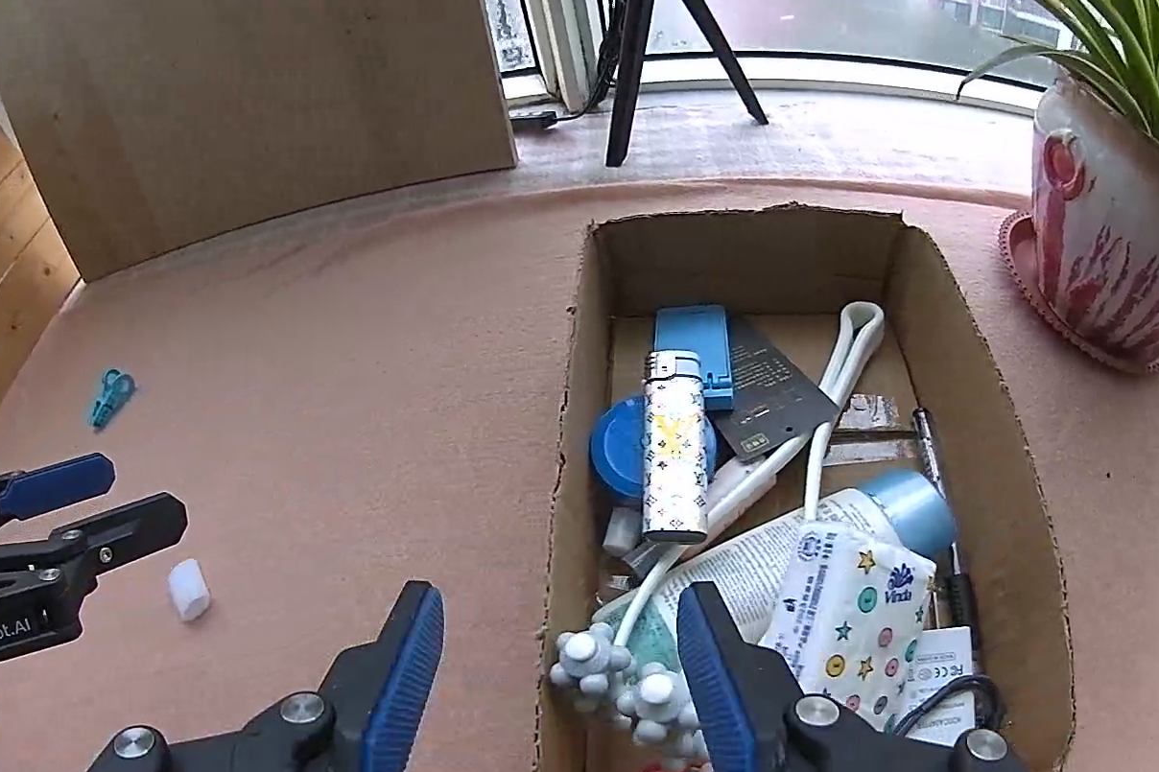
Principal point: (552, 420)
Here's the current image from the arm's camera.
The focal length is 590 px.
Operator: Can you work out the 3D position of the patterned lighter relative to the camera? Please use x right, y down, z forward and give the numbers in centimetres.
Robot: 4.0, 2.3, 20.0
